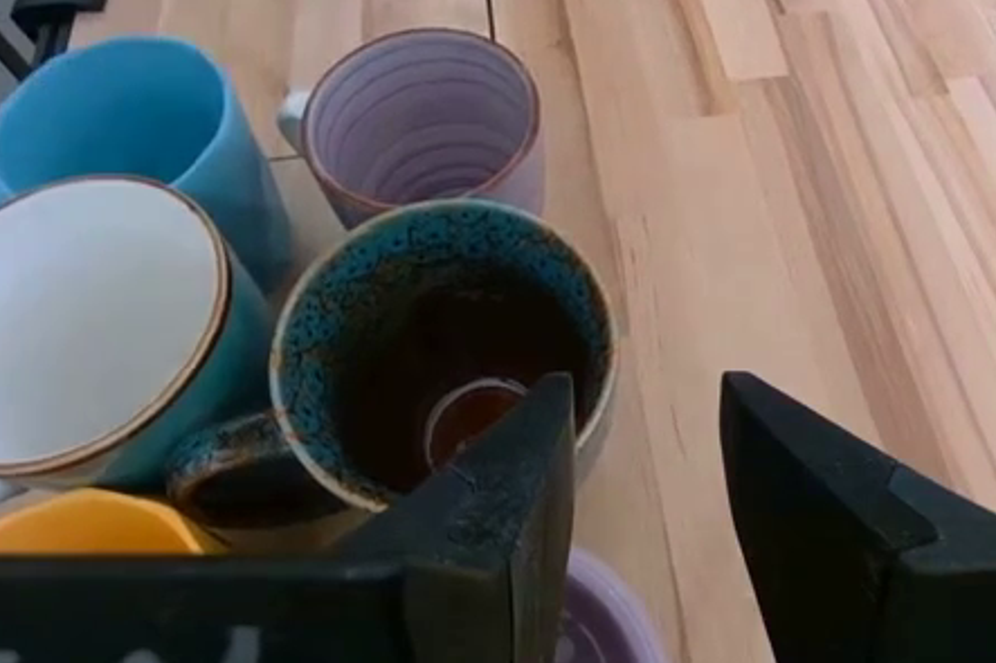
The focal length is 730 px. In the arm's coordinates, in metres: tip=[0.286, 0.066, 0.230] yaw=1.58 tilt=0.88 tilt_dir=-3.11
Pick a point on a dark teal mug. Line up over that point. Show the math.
Dark teal mug: at (444, 371)
Where the gripper would land: (620, 595)
Gap right in the image ≈ -0.073 m
Gap up in the image ≈ 0.079 m
Image right, in the arm's axes = (cos(yaw), sin(yaw)) = (cos(1.58), sin(1.58)) = (-0.009, 1.000)
Image up, in the arm's axes = (-sin(yaw), cos(yaw)) = (-1.000, -0.009)
Move = gap right × image right + gap up × image up = -0.073 × (-0.009, 1.000) + 0.079 × (-1.000, -0.009) = (-0.078, -0.074) m
New position = tip + move = (0.286, 0.066) + (-0.078, -0.074) = (0.208, -0.008) m
Length of the move = √((-0.078)² + (-0.074)²) = 0.108 m
Lined up before the move (within 0.02 m)? 0.108 ≥ 0.02, so no
